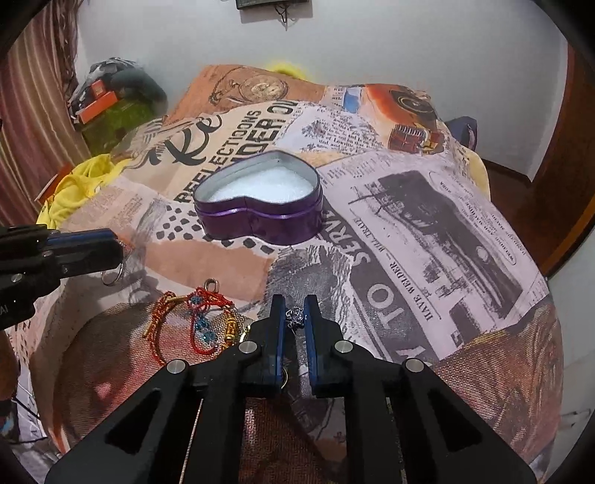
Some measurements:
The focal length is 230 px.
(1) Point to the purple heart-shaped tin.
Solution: column 260, row 200
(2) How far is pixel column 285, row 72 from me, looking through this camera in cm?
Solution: Approx. 110.5cm
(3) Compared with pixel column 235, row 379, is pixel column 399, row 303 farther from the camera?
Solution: Yes
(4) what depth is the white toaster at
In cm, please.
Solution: I can't answer that: there isn't a white toaster in the photo.
